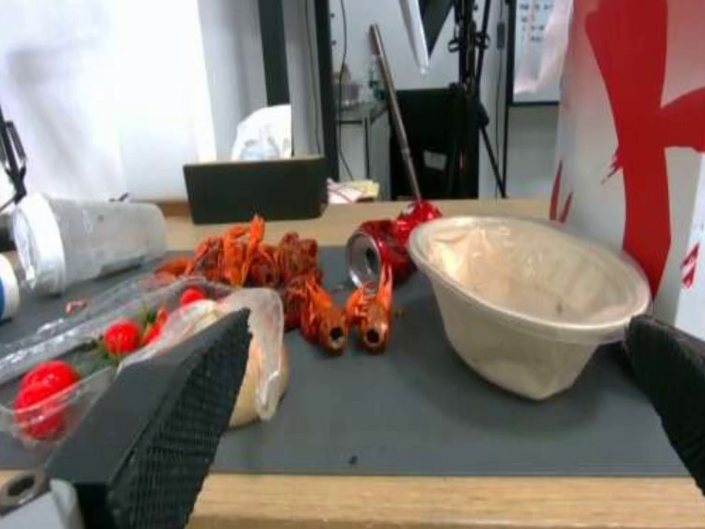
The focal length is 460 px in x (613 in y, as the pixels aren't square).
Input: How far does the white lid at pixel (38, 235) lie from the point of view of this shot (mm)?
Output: 495
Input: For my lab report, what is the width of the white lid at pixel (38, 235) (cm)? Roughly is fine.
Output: 5
